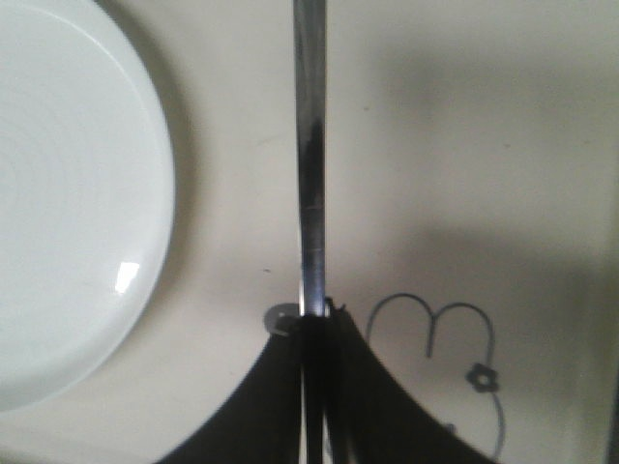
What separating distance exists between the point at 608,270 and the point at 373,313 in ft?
0.286

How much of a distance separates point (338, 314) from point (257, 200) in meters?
0.091

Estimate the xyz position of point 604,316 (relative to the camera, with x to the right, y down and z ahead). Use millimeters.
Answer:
(110, 35, 178)

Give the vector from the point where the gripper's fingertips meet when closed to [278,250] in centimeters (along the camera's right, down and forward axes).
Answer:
(-1.5, -2.0, 7.6)

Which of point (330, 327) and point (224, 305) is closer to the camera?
point (330, 327)

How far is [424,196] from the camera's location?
0.609 feet

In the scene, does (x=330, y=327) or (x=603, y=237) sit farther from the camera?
(x=603, y=237)

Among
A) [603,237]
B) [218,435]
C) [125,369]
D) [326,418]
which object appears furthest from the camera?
[125,369]

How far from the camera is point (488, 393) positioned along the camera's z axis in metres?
0.183

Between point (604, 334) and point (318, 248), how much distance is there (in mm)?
134

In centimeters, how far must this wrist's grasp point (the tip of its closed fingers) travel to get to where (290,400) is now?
3.9

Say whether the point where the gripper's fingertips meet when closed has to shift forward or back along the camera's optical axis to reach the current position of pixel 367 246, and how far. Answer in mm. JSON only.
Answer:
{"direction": "forward", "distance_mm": 72}

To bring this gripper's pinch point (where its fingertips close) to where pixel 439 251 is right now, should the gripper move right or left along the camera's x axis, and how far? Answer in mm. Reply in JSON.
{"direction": "right", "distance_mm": 49}

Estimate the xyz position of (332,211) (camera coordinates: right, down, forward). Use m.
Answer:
(0.010, -0.004, 0.190)

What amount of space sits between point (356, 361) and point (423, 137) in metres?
0.119

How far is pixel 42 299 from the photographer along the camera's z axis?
201 millimetres

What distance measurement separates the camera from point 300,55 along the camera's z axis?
0.279 feet

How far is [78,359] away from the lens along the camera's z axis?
193 millimetres

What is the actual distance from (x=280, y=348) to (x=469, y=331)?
113mm

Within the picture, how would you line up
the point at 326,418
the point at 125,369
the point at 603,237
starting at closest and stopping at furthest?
the point at 326,418 → the point at 603,237 → the point at 125,369

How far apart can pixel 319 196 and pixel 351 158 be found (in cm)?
9.5

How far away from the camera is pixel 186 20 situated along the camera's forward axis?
0.197 metres

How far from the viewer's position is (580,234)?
17.9 cm

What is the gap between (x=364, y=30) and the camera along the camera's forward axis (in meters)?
0.188

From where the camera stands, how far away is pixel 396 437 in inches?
2.60

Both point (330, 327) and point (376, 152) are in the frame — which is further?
point (376, 152)

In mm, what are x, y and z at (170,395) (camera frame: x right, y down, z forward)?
(-56, 72, 198)
